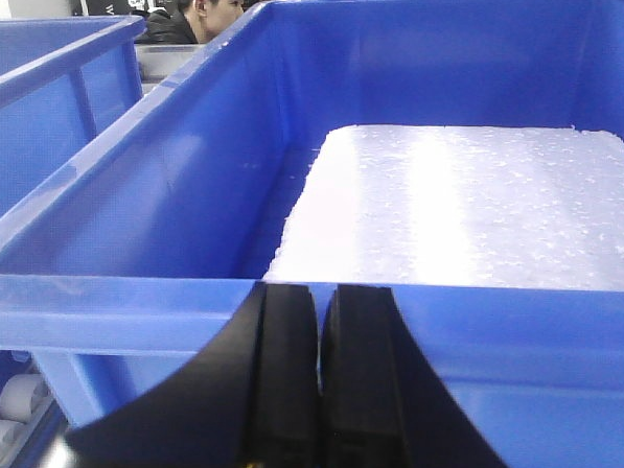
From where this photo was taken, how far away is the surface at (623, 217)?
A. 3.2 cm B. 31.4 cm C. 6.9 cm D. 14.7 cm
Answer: B
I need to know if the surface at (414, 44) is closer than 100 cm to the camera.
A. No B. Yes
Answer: B
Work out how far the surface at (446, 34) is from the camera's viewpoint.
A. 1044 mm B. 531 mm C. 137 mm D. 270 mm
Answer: B
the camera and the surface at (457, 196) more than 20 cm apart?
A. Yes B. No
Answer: A
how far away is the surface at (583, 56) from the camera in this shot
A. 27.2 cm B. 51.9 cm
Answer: B
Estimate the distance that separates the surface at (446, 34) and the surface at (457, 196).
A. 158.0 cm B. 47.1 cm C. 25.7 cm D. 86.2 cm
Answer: C
